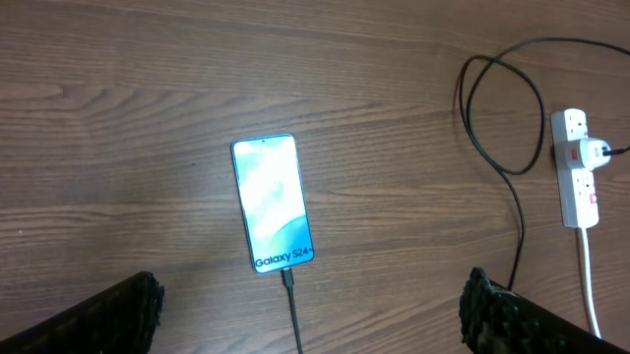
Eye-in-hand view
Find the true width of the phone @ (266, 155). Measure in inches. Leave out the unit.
2.9

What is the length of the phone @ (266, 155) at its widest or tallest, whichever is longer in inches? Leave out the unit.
6.2

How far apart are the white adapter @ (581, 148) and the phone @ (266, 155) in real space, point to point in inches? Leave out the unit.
20.0

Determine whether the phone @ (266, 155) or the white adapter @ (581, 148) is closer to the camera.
phone

